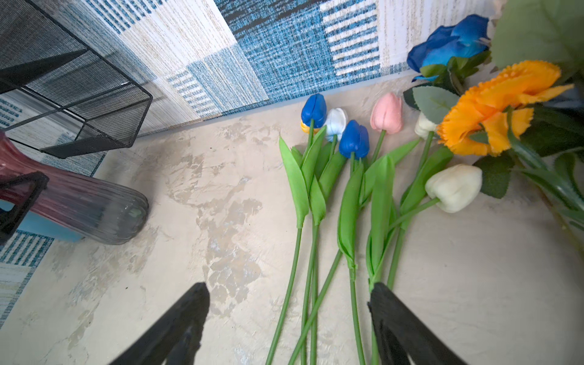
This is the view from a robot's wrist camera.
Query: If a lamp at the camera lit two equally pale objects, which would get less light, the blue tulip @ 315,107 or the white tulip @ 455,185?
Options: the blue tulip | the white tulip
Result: the blue tulip
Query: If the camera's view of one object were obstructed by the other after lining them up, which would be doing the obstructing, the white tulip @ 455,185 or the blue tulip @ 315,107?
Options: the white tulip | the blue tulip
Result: the white tulip
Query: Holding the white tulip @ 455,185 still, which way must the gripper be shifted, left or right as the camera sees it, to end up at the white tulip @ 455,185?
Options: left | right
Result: right
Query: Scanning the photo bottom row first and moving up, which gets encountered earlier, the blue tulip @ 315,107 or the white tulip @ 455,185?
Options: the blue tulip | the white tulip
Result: the white tulip
